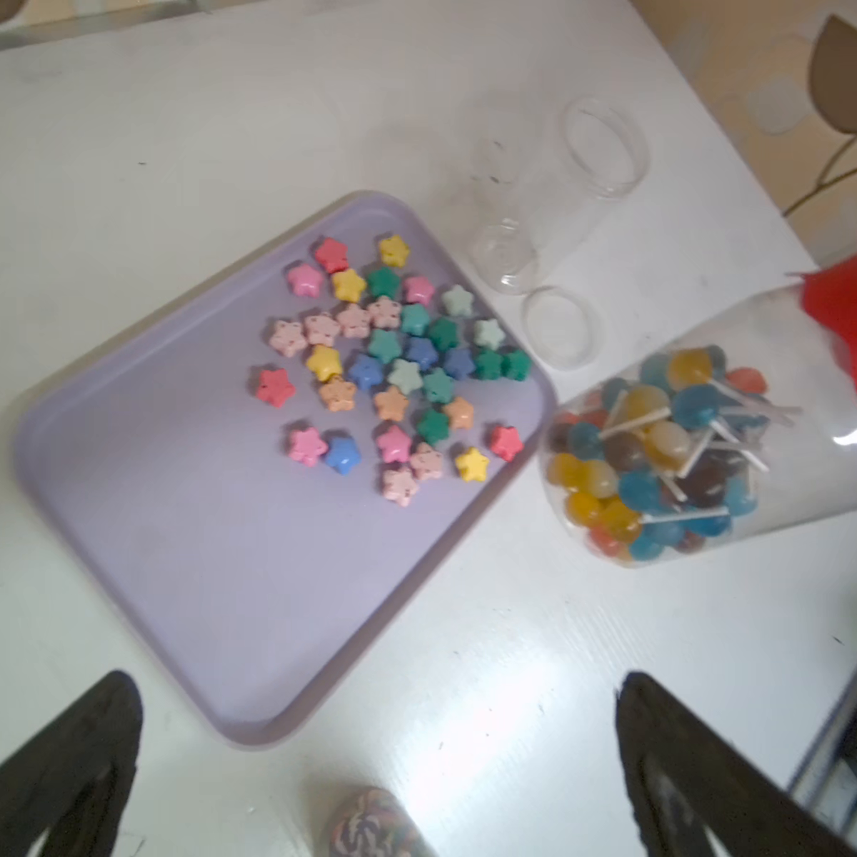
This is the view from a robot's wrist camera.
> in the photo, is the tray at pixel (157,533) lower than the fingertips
no
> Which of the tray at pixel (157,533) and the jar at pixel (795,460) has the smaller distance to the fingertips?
the jar
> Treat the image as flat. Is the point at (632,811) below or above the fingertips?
below
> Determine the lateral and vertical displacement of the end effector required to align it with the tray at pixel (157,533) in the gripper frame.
left 12.7 cm, down 8.5 cm
